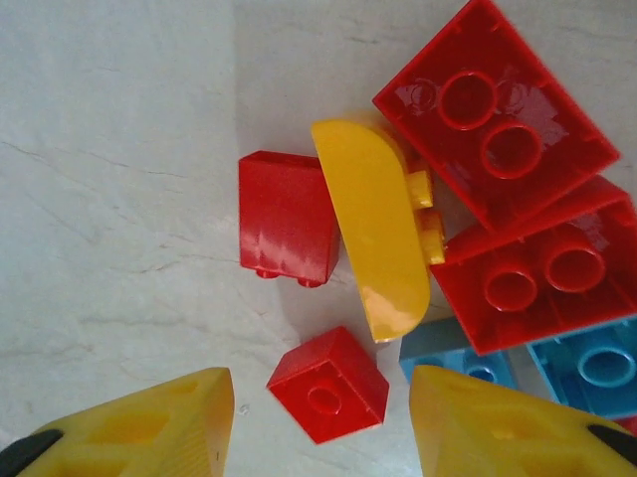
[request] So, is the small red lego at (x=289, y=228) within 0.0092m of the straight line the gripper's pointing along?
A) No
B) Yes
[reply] A)
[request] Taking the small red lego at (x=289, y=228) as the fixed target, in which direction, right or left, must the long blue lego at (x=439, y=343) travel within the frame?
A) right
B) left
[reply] B)
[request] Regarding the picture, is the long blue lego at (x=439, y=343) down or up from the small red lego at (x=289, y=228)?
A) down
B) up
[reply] A)
